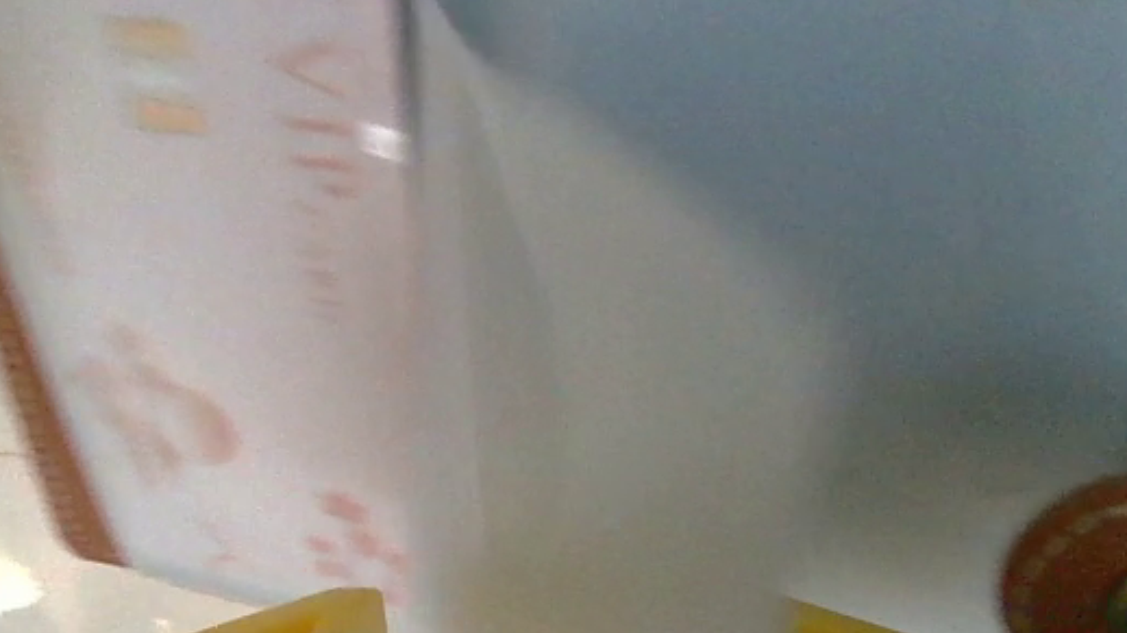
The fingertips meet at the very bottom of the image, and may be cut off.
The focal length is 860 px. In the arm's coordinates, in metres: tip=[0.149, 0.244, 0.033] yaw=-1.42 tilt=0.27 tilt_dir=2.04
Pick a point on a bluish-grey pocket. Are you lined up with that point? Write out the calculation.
Bluish-grey pocket: at (899, 129)
Going straight down, the gripper lands at: (563, 614)
Offset right in the image: about 0.026 m
Offset up in the image: about 0.055 m
Image right, in the arm's axes = (cos(yaw), sin(yaw)) = (cos(-1.42), sin(-1.42)) = (0.150, -0.989)
Image up, in the arm's axes = (-sin(yaw), cos(yaw)) = (0.989, 0.150)
Move = offset right * image right + offset up * image up = 0.026 * (0.150, -0.989) + 0.055 * (0.989, 0.150) = (0.058, -0.017) m
New position = tip + move = (0.149, 0.244) + (0.058, -0.017) = (0.207, 0.227) m
Distance to move = sqrt(0.058^2 + (-0.017)^2) = 0.060 m
Lined up (within 0.02 m)? 0.060 >= 0.02, so no
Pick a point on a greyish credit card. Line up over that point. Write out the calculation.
Greyish credit card: at (595, 520)
Going straight down, the gripper lands at: (563, 614)
Offset right in the image: about 0.003 m
Offset up in the image: about 0.014 m
Image right, in the arm's axes = (cos(yaw), sin(yaw)) = (cos(-1.42), sin(-1.42)) = (0.150, -0.989)
Image up, in the arm's axes = (-sin(yaw), cos(yaw)) = (0.989, 0.150)
Move = offset right * image right + offset up * image up = 0.003 * (0.150, -0.989) + 0.014 * (0.989, 0.150) = (0.014, -0.001) m
New position = tip + move = (0.149, 0.244) + (0.014, -0.001) = (0.163, 0.243) m
Distance to move = sqrt(0.014^2 + (-0.001)^2) = 0.014 m
Already lined up (within 0.02 m)? 0.014 < 0.02, so yes
